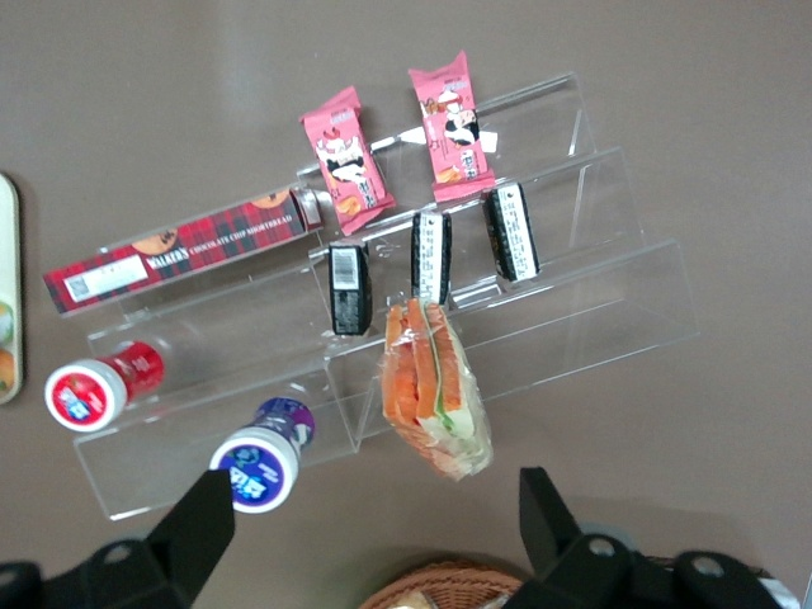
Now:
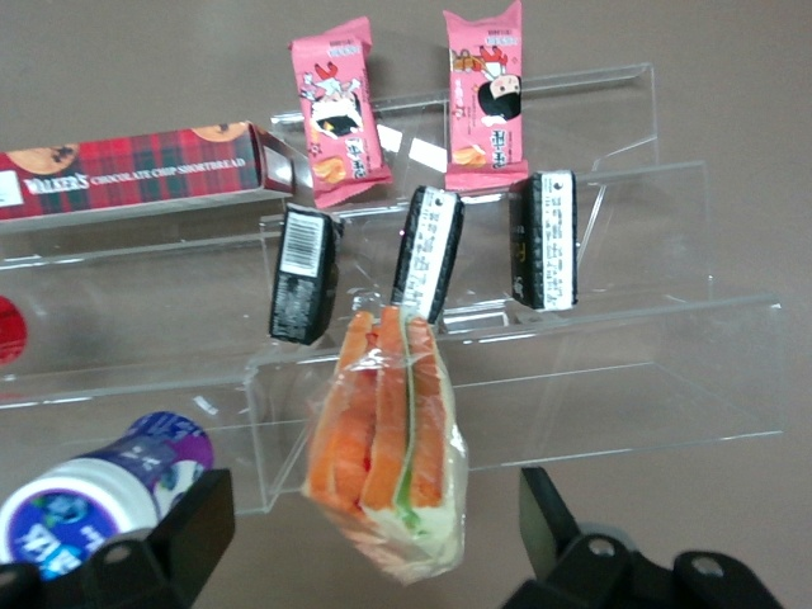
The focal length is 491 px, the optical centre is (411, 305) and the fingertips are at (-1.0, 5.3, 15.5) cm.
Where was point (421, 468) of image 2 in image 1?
[447, 391]
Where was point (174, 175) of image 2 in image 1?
[245, 236]
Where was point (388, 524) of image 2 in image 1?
[435, 428]
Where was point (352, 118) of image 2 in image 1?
[357, 165]
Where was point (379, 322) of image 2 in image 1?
[407, 311]
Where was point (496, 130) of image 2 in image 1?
[464, 151]
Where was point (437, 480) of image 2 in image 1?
[457, 395]
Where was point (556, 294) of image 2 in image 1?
[523, 269]
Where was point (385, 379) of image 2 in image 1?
[417, 347]
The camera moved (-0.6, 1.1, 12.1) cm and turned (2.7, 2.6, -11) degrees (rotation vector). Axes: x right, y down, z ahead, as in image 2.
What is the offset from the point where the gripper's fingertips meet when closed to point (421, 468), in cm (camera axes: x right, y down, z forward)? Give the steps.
In image 1: (447, 391)
Lens distortion: small
With the camera's turn undone = (447, 391) rotated by (-2.7, -2.6, 11) degrees = (406, 418)
Parallax in y = 418 - 468 = -50 px
Pixels from centre = 418 - 305 = 113 px
Depth = (focal length * move down - pixels from centre * move ahead) / parallax = (491 * 1.1 - 113 * 12.1) / (-50) = (540.1 - 1367.3) / (-50) = -827.2 / (-50) = 16.5 cm
Right of the camera = (x - centre x) * depth / focal length = (421 - 411) * 16.5 / 491 = 0.3 cm
Down from the camera = (y - centre y) * depth / focal length = (468 - 305) * 16.5 / 491 = 5.5 cm
From the fingertips = (right, down, depth) - fingertips = (0.3, 5.5, 16.5) - (-1.0, 5.3, 15.5) = (1.3, 0.2, 1.0) cm
Between the fingers? maybe
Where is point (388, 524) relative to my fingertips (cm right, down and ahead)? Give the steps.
In image 1: (435, 428)
Lens distortion: small
With the camera's turn undone = (435, 428) rotated by (-2.7, -2.6, 11) degrees = (387, 453)
Parallax in y = 453 - 524 = -71 px
Pixels from centre = 453 - 305 = 148 px
Depth = (focal length * move down - pixels from centre * move ahead) / parallax = (491 * 1.1 - 148 * 12.1) / (-71) = (540.1 - 1790.8) / (-71) = -1250.7 / (-71) = 17.6 cm
Right of the camera = (x - centre x) * depth / focal length = (388 - 411) * 17.6 / 491 = -0.8 cm
Down from the camera = (y - centre y) * depth / focal length = (524 - 305) * 17.6 / 491 = 7.9 cm
From the fingertips = (right, down, depth) - fingertips = (-0.8, 7.9, 17.6) - (-1.0, 5.3, 15.5) = (0.2, 2.6, 2.1) cm
Between the fingers? no
